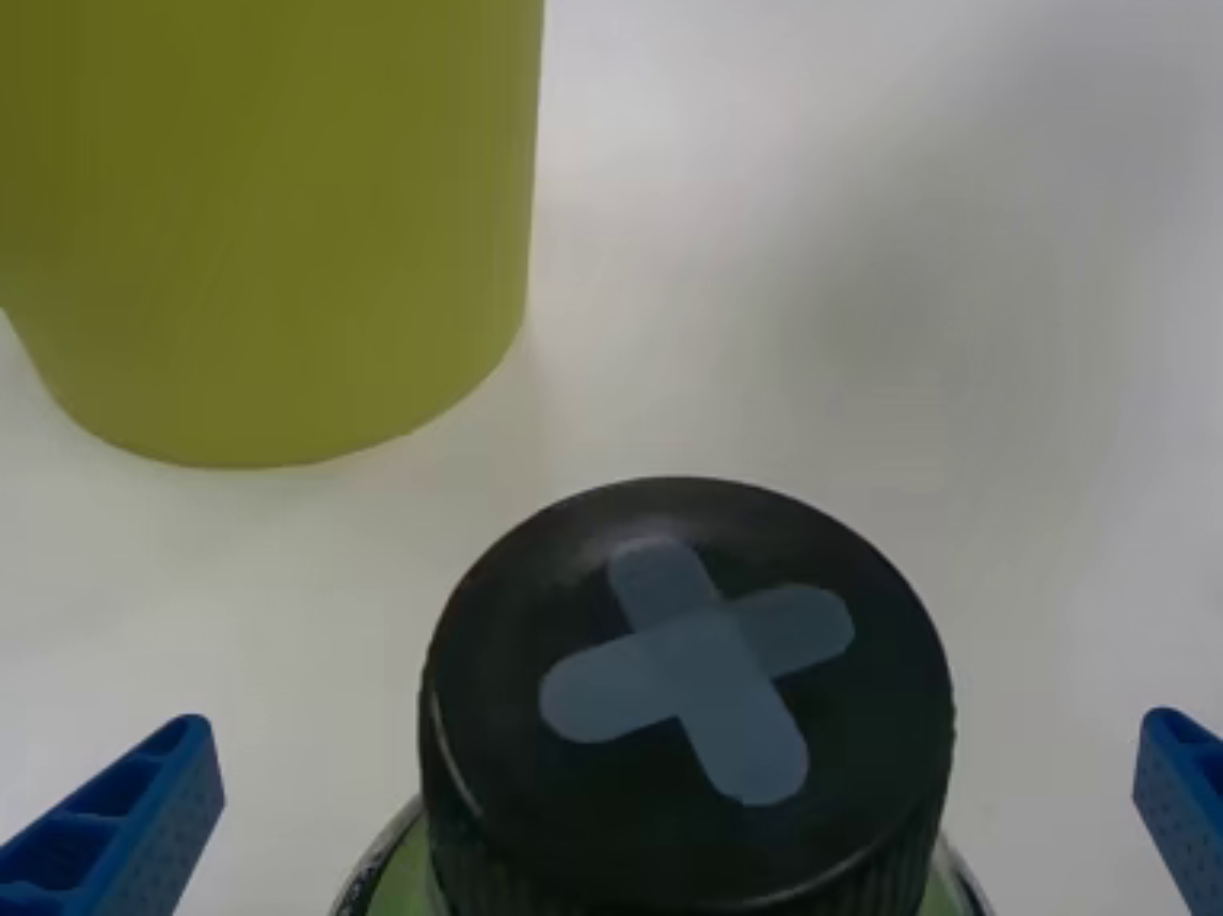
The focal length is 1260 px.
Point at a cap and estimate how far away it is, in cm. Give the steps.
Location: (661, 786)
Edge pixels: (424, 791), (946, 791)
Span in pixels = 946 - 424 = 522 px
Actual span ≈ 2.8 cm
Distance from the camera = focal length × actual span / span in pixels = 1260 × 2.8 / 522 = 6.8 cm
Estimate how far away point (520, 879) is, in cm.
6.2
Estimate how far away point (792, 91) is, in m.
0.541
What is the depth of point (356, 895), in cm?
10.2
